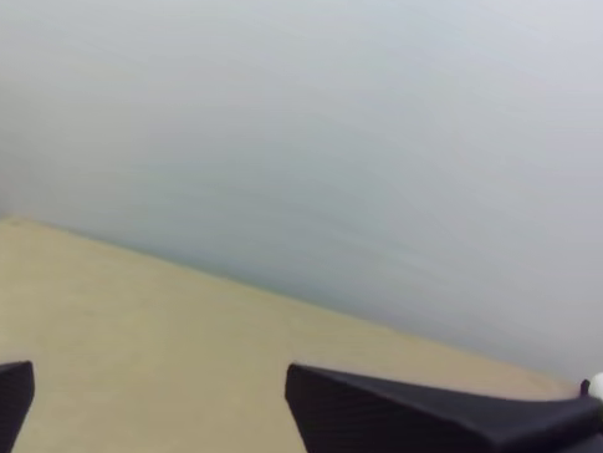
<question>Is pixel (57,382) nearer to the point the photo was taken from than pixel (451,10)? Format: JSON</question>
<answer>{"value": true}</answer>
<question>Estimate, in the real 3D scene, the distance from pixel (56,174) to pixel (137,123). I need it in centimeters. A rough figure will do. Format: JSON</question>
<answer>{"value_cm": 13}</answer>
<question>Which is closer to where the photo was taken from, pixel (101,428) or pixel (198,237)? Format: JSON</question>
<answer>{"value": "pixel (101,428)"}</answer>
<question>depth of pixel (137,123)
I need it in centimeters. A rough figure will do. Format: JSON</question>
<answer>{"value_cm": 52}</answer>
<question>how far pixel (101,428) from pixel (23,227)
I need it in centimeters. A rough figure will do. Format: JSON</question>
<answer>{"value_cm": 31}</answer>
